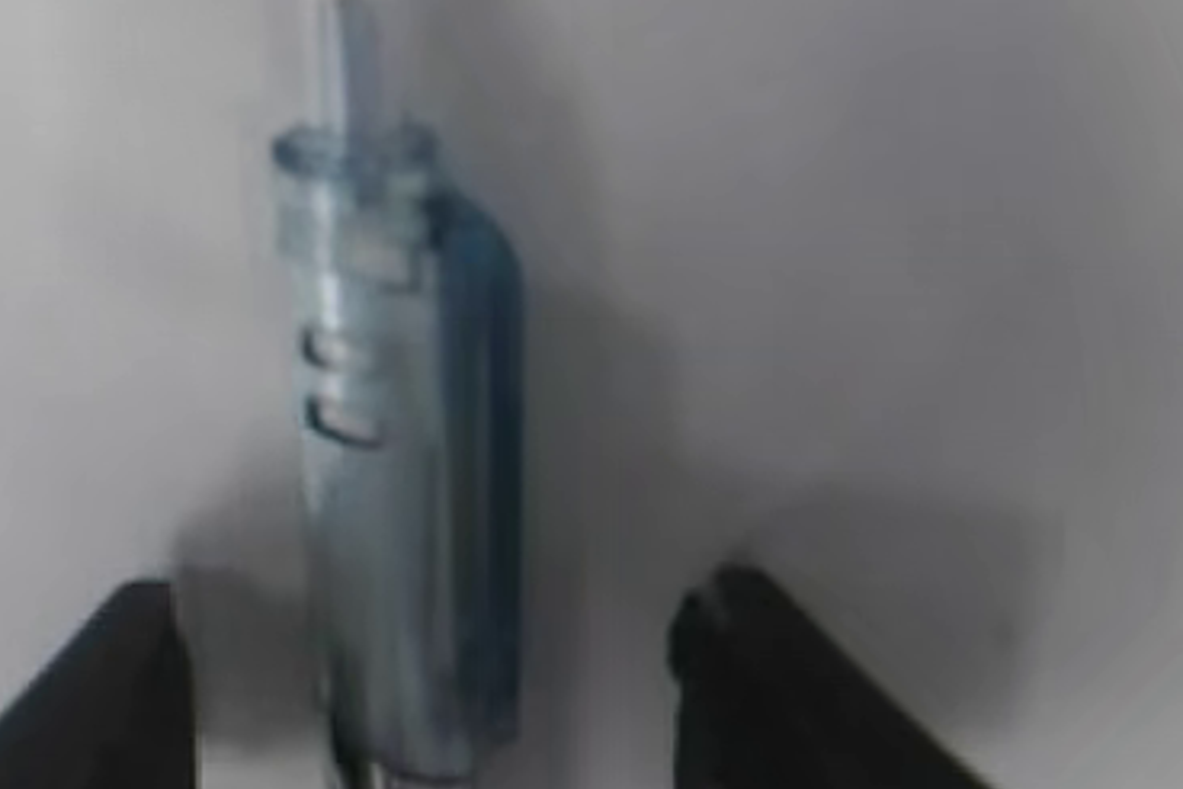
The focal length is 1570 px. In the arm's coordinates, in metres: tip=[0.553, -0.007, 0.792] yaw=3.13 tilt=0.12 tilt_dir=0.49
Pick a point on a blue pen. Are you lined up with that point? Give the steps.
Blue pen: at (392, 643)
Going straight down, the gripper lands at: (429, 621)
Gap right in the image ≈ -0.001 m
Gap up in the image ≈ 0.006 m
Image right, in the arm's axes = (cos(yaw), sin(yaw)) = (cos(3.13), sin(3.13)) = (-1.000, 0.012)
Image up, in the arm's axes = (-sin(yaw), cos(yaw)) = (-0.012, -1.000)
Move = gap right × image right + gap up × image up = -0.001 × (-1.000, 0.012) + 0.006 × (-0.012, -1.000) = (0.001, -0.006) m
New position = tip + move = (0.553, -0.007) + (0.001, -0.006) = (0.554, -0.013) m
Length of the move = √(0.001² + (-0.006)²) = 0.006 m
Lined up (within 0.02 m)? 0.006 < 0.02, so yes
